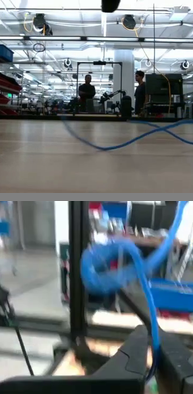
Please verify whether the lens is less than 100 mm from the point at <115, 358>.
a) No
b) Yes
b) Yes
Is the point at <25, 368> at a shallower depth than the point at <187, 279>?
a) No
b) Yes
b) Yes
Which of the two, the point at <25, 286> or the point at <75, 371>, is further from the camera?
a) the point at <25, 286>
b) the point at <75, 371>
a) the point at <25, 286>
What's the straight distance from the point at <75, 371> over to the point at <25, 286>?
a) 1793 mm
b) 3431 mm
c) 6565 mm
b) 3431 mm
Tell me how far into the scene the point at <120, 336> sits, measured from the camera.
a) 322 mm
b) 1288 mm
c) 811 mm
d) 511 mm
d) 511 mm
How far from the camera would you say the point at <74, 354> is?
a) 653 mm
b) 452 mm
b) 452 mm
